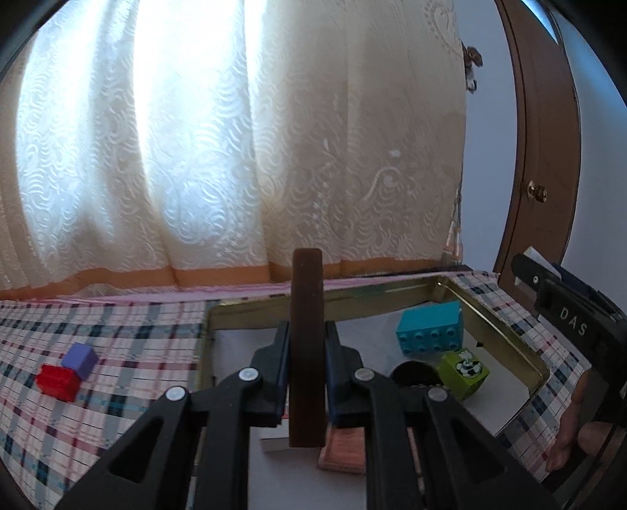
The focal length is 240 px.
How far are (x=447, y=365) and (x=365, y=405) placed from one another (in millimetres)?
146

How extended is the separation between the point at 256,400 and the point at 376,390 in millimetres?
38

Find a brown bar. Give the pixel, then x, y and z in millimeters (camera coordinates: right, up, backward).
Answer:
[307,341], at (0, -29, -93)

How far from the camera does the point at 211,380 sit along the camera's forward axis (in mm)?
175

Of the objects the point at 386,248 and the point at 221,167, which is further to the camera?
the point at 386,248

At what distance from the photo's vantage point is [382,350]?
0.222 metres

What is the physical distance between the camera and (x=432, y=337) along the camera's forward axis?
0.603 ft

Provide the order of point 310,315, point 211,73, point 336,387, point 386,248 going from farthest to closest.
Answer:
point 386,248, point 211,73, point 310,315, point 336,387

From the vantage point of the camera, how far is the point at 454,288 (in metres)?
0.258

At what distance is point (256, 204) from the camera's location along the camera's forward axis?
11.11 inches

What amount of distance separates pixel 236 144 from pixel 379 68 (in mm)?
205

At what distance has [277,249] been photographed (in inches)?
12.89

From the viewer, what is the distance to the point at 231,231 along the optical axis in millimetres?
289

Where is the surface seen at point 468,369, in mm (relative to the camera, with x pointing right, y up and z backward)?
(134, -84, -153)

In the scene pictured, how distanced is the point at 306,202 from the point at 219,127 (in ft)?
0.466

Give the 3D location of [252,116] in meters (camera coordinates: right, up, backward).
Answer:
(-0.063, 0.176, -0.233)

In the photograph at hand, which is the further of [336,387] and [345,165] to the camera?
[345,165]

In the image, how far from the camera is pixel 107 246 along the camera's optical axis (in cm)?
26.3

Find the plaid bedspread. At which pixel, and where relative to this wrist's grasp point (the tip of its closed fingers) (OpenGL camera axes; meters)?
(129,334), offset (-0.215, -0.045, -0.095)
